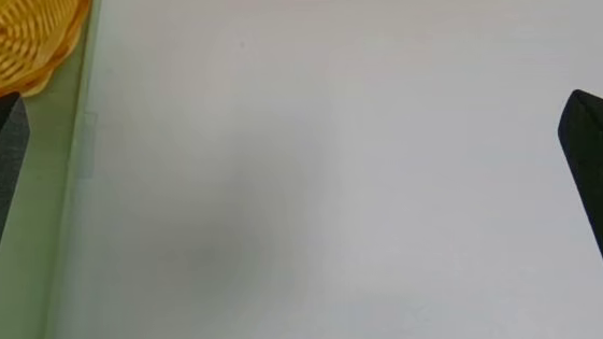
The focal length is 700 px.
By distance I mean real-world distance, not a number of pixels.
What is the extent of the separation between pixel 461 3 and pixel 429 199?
10.0 cm

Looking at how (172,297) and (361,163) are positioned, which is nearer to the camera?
(172,297)

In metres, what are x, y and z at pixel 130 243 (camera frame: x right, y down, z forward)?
(-0.072, 0.031, 0.289)

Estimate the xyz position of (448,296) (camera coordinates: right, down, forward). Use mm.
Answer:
(59, 51, 295)

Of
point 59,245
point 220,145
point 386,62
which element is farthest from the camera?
point 386,62

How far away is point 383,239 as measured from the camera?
0.984 ft

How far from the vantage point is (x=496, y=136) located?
0.320 metres

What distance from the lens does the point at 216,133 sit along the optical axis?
0.308 meters

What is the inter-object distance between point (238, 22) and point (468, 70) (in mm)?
108

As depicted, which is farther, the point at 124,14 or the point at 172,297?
the point at 124,14

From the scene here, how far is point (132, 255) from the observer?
0.288 meters

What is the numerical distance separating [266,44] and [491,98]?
105 millimetres

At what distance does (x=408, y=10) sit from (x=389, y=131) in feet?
0.208

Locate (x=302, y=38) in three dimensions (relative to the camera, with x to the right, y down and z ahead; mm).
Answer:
(0, -61, 327)

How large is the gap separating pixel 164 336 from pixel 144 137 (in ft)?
0.283

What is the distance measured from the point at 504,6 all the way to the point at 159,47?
0.165 metres

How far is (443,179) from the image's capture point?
31.1 cm

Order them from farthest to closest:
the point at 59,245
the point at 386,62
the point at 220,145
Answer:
1. the point at 386,62
2. the point at 220,145
3. the point at 59,245

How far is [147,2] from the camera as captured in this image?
0.325m

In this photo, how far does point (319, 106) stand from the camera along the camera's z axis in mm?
317

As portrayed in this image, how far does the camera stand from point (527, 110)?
12.81 inches

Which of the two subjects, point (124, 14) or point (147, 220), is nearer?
point (147, 220)

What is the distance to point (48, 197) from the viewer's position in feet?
0.952
